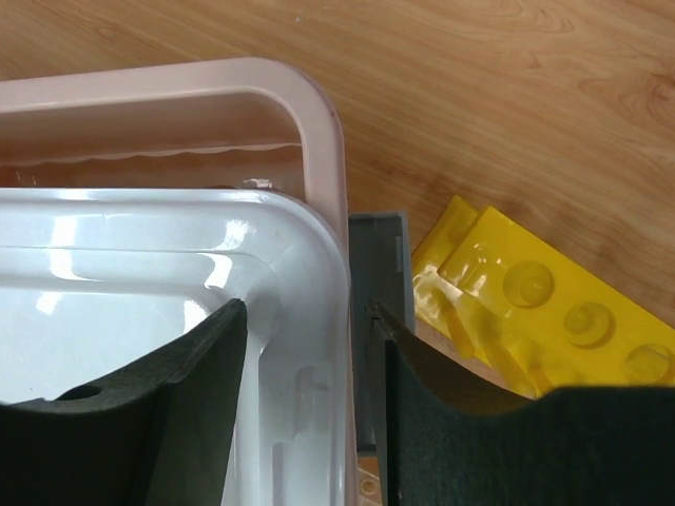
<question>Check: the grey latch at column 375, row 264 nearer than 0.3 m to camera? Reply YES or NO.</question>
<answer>YES</answer>
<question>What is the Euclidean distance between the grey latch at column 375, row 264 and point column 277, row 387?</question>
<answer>Approximately 0.062 m.</answer>
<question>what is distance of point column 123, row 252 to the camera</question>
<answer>Roughly 0.149 m from the viewpoint.</answer>
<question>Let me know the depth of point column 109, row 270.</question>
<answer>Around 0.152 m.</answer>
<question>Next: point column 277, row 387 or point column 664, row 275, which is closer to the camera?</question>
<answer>Going with point column 277, row 387.</answer>
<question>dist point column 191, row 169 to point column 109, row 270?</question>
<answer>It's about 0.159 m.</answer>
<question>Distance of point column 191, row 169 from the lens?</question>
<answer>Estimated at 0.297 m.</answer>
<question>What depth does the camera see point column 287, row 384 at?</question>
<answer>Estimated at 0.141 m.</answer>
